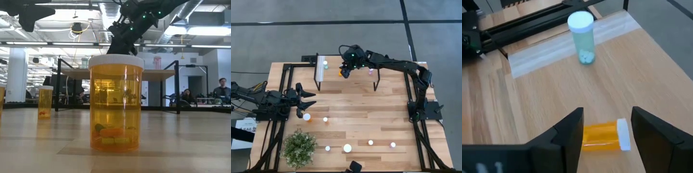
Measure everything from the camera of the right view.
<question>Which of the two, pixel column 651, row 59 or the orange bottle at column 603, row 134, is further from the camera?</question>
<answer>pixel column 651, row 59</answer>
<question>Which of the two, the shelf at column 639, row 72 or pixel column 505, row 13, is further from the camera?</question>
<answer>pixel column 505, row 13</answer>
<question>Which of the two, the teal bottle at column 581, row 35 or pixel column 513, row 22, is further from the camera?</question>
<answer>pixel column 513, row 22</answer>
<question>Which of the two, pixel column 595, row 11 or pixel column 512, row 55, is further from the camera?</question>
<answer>pixel column 595, row 11</answer>
